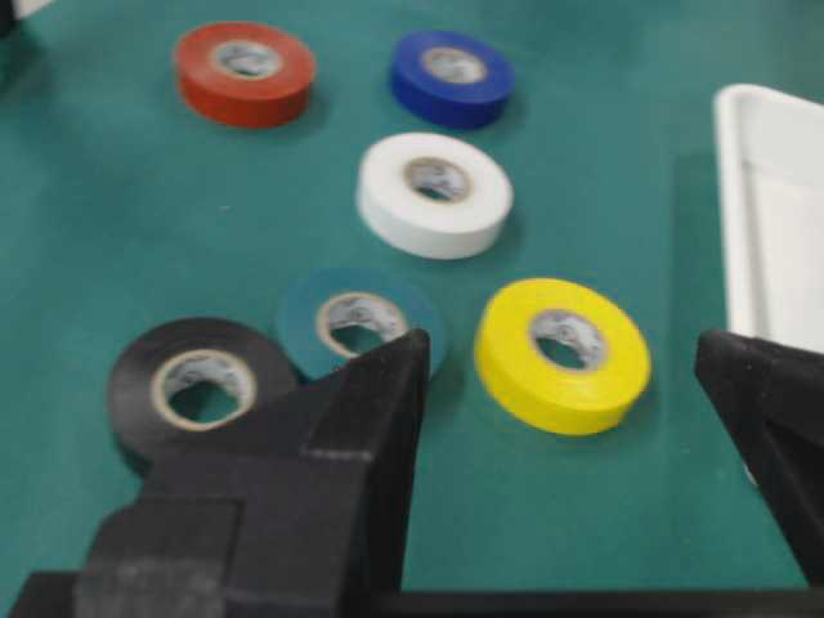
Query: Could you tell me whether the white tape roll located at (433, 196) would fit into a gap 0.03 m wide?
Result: no
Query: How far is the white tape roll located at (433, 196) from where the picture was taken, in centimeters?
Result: About 44.3 cm from the camera.
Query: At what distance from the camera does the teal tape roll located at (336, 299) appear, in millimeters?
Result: That's 359 mm.
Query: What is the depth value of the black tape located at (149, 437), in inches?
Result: It's roughly 11.7 in from the lens.
